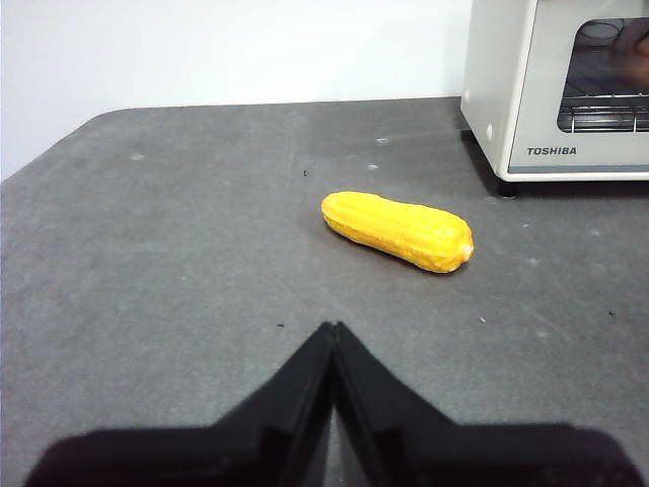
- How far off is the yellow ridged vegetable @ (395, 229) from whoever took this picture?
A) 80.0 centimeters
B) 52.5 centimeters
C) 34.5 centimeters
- C) 34.5 centimeters
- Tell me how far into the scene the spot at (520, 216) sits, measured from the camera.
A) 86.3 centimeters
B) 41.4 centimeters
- B) 41.4 centimeters
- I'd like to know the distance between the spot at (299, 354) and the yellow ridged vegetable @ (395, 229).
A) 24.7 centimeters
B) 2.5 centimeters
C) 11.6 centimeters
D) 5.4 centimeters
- A) 24.7 centimeters
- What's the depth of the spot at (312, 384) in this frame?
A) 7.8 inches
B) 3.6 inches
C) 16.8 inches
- B) 3.6 inches
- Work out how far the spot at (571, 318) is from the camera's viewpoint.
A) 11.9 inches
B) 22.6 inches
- A) 11.9 inches
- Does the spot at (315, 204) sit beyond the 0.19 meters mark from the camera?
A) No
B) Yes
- B) Yes
